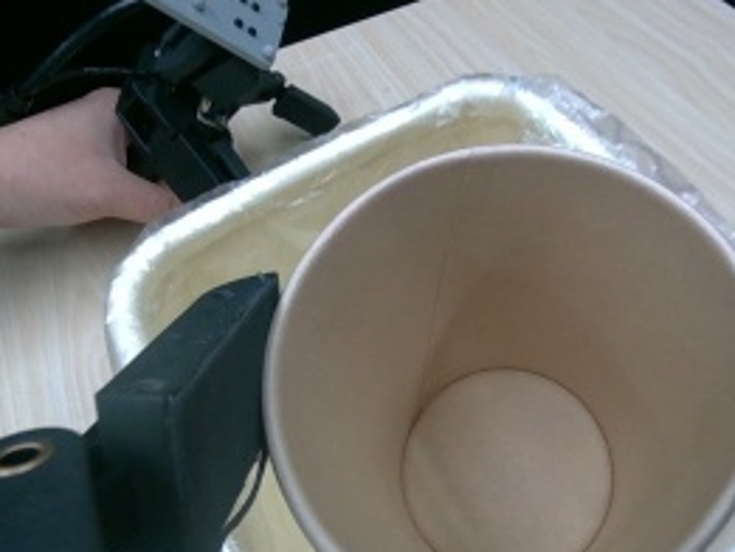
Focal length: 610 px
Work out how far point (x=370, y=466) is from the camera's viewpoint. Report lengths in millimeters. roughly 119 millimeters
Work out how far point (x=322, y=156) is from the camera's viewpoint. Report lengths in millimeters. roughly 207 millimeters
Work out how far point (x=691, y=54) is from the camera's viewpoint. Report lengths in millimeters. roughly 440 millimeters
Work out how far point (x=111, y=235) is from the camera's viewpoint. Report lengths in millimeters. roughly 399 millimeters
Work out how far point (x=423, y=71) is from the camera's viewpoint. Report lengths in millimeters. roughly 459 millimeters
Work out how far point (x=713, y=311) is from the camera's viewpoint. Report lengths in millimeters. roughly 84 millimeters
